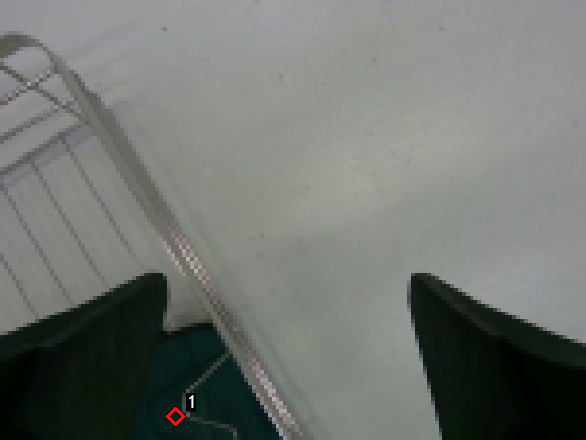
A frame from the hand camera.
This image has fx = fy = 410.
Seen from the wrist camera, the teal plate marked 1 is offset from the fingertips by 9 cm left.
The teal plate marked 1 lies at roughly 31 cm from the camera.
